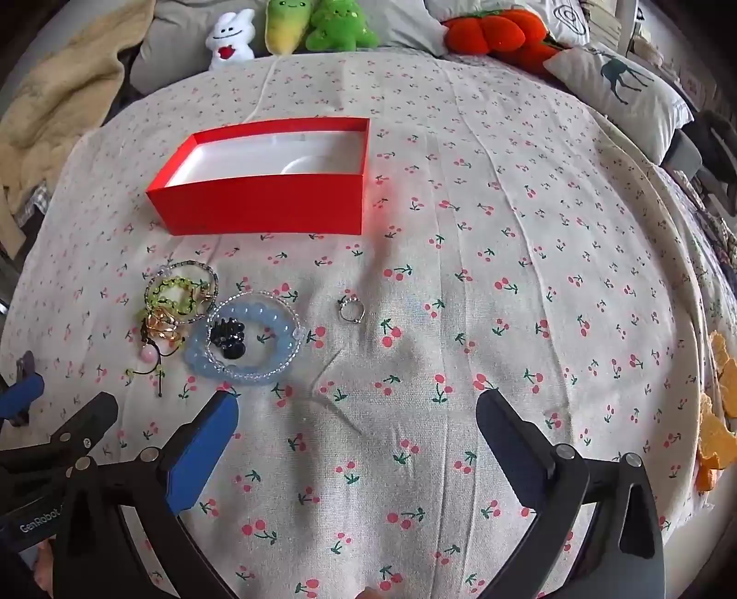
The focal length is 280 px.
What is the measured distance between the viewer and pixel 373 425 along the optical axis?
5.41 inches

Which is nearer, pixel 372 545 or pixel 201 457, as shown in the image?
pixel 201 457

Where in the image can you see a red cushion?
(493, 27)

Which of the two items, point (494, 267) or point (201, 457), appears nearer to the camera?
point (201, 457)

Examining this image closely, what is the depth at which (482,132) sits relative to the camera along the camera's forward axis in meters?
0.290

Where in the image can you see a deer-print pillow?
(617, 87)

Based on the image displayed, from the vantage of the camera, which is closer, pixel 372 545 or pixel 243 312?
pixel 372 545

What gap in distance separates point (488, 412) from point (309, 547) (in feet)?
0.361

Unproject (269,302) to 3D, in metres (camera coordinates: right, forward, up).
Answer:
(-0.061, 0.183, 0.006)

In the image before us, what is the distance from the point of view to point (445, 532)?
0.108 metres

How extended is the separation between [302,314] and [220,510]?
13.1 cm

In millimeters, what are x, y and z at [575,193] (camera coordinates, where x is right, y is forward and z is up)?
(247, 236, 136)

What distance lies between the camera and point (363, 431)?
0.136 metres

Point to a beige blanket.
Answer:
(50, 106)

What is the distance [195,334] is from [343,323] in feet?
0.343

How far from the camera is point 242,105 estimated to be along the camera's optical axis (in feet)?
1.054

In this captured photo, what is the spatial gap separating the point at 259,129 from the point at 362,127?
0.314 ft

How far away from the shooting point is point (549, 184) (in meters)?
0.242

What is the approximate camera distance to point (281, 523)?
11.0 cm

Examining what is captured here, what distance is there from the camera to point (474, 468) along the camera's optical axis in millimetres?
123
